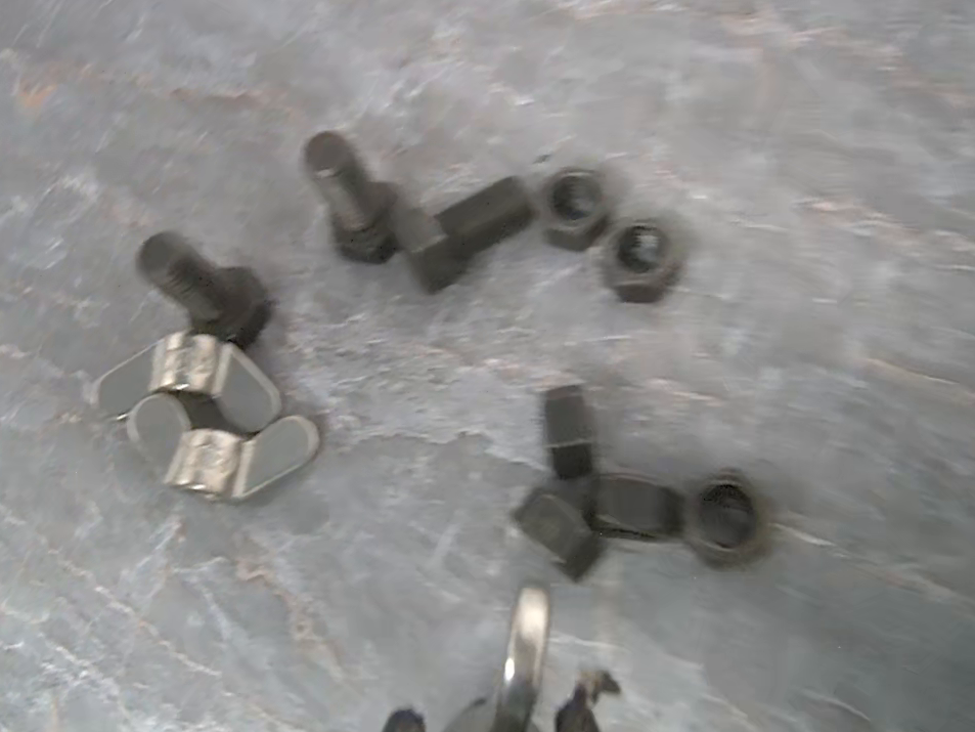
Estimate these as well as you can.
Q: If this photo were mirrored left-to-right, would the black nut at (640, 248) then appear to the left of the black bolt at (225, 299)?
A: yes
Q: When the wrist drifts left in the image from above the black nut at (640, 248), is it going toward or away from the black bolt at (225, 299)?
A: toward
